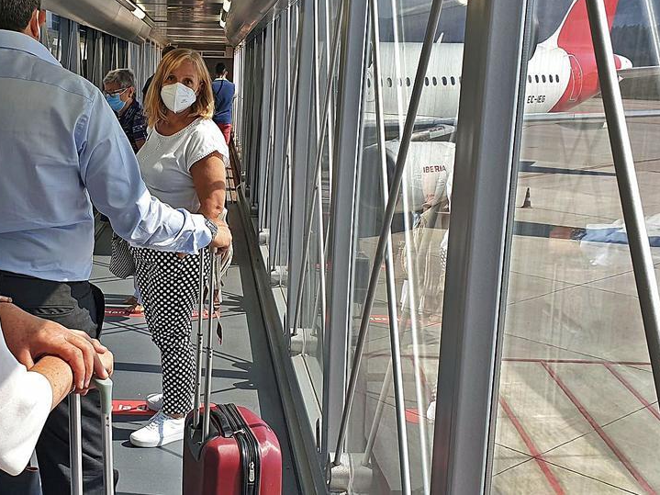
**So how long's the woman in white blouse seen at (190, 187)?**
1.38 metres

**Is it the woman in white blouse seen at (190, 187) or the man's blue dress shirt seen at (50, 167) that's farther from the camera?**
the woman in white blouse

